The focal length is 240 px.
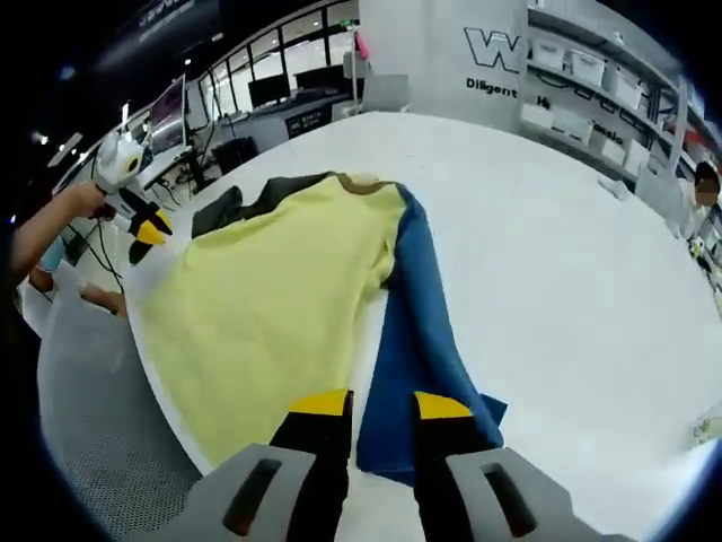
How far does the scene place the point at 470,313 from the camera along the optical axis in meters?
0.217

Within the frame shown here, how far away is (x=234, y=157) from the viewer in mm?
2000

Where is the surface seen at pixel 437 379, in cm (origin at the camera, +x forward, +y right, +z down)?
(16.6, 4.8, 7.4)

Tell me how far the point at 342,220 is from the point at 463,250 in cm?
16.4

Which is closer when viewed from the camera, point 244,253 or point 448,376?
point 448,376

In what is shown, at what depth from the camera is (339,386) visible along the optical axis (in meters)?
0.178

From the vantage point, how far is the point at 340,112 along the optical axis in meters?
1.880

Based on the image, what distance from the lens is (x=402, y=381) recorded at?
0.177 metres

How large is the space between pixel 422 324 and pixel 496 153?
0.590 m

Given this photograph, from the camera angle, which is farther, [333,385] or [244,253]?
[244,253]

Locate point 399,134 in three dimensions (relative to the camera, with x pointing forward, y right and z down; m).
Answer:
(0.614, 0.079, -0.442)

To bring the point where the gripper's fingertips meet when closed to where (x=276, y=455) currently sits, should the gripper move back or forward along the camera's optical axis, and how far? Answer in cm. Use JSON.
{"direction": "back", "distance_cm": 7.3}

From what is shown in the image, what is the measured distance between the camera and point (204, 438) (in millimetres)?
141

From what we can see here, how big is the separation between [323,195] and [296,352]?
0.854ft

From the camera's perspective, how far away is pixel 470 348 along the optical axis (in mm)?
193

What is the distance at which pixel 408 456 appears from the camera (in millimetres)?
132

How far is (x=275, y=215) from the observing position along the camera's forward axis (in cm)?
34.1

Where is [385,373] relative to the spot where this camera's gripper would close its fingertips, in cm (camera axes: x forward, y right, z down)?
(5.6, -0.2, 1.8)

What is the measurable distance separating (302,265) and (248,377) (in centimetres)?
14.0

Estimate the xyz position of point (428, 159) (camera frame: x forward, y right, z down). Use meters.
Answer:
(0.464, 0.119, -0.268)

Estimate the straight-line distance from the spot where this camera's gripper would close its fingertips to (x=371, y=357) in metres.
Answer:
0.070

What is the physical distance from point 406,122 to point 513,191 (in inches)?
22.75

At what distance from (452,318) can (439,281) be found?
40 millimetres

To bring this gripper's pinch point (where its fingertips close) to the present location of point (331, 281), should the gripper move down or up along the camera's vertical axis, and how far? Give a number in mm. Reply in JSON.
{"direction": "up", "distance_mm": 56}

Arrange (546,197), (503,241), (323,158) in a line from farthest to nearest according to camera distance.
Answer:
1. (323,158)
2. (546,197)
3. (503,241)

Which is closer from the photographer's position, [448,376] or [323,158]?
[448,376]

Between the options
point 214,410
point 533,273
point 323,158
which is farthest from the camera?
point 323,158
